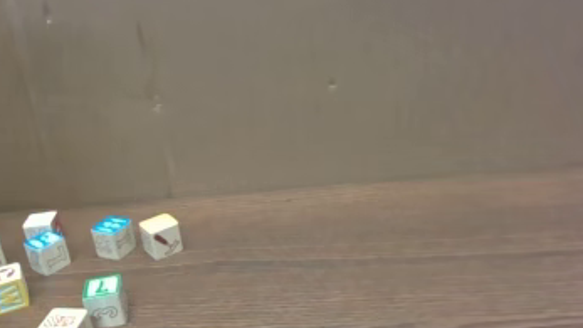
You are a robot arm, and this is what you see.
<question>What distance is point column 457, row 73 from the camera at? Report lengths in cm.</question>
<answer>59.5 cm</answer>
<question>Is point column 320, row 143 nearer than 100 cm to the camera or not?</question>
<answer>yes</answer>
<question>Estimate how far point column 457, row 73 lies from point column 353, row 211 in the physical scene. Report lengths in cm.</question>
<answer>17.6 cm</answer>
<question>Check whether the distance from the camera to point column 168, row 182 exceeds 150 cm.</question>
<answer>no</answer>
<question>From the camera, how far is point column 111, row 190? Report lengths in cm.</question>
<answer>64.3 cm</answer>
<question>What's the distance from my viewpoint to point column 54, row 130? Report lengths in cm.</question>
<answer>61.6 cm</answer>
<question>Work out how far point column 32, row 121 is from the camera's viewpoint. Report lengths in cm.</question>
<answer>61.3 cm</answer>
